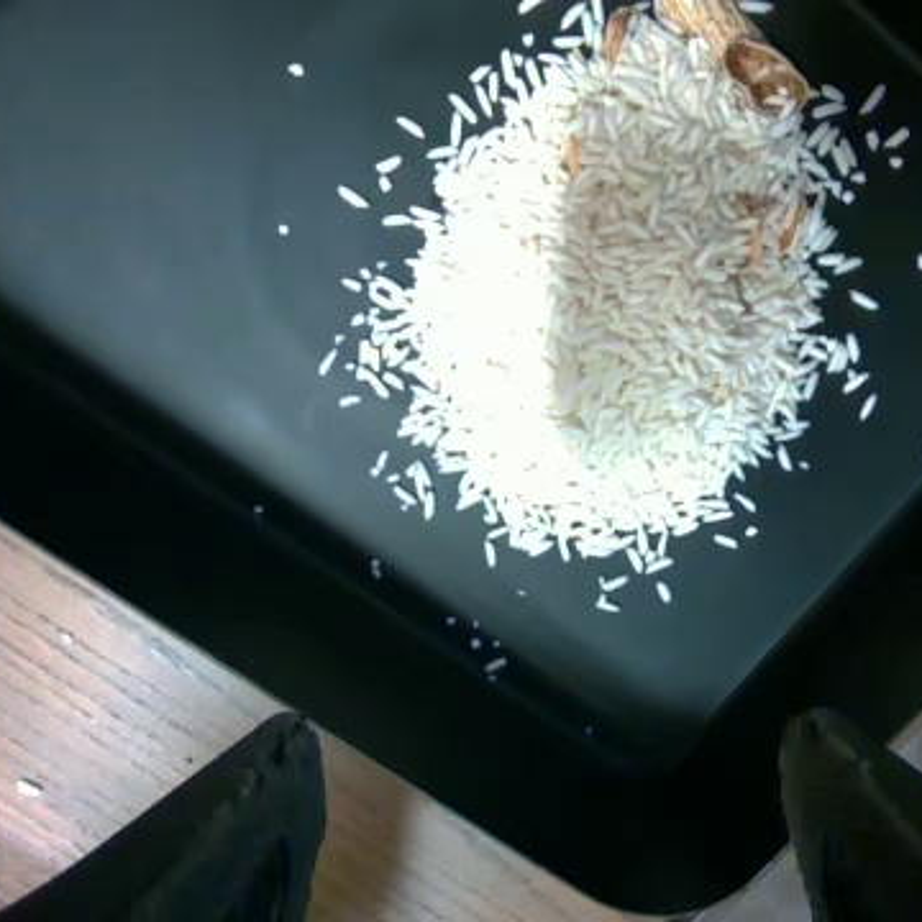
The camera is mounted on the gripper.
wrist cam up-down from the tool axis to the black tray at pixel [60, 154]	Up: 5.4 centimetres.
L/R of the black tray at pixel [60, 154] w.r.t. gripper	Left.
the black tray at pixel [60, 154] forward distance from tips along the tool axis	11.5 centimetres.
